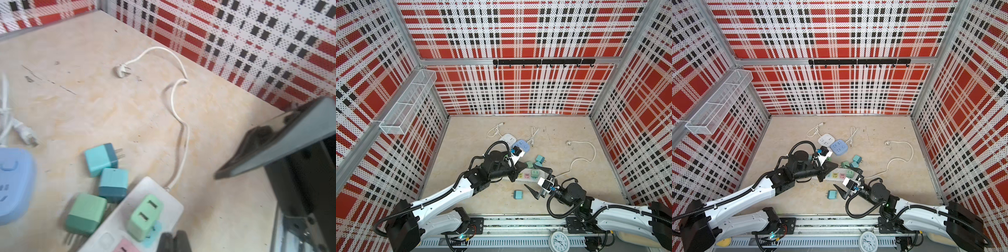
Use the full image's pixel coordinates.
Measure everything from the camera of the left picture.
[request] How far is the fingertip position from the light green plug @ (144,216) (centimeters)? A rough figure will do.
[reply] The light green plug @ (144,216) sits 15 cm from the gripper's fingertips.
